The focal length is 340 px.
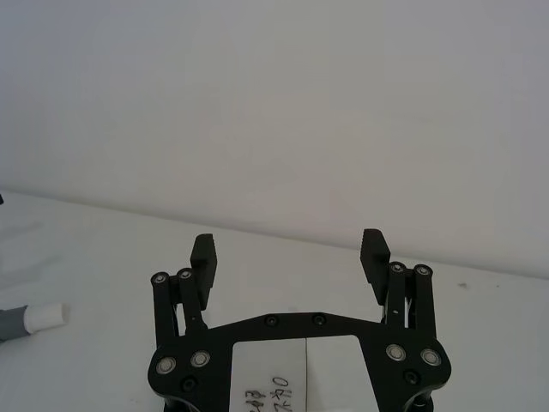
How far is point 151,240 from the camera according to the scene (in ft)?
1.563

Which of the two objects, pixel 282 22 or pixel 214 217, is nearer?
pixel 282 22

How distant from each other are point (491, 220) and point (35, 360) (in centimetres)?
53.5

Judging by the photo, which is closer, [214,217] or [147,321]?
[147,321]

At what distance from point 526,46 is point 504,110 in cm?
6.3

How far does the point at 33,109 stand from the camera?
0.497m

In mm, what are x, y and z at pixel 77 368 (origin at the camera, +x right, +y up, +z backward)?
(-185, -153, -315)

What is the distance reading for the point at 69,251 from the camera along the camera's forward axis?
452 mm

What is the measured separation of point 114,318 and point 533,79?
0.514 meters

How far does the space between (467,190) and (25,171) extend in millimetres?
674

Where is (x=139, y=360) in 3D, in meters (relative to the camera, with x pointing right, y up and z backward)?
(-0.128, -0.148, -0.320)

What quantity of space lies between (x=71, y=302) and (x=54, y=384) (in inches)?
3.94

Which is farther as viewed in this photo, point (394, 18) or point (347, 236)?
point (347, 236)

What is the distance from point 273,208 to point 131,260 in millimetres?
202

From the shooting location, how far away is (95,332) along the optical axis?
1.142 ft

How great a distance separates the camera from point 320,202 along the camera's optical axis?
0.466m

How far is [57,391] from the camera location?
29.6cm

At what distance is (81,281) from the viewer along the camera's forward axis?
41.0 centimetres

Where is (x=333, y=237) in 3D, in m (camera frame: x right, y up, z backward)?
(0.087, -0.045, -0.495)

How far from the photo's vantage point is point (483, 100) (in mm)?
369

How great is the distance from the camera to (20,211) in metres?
0.527
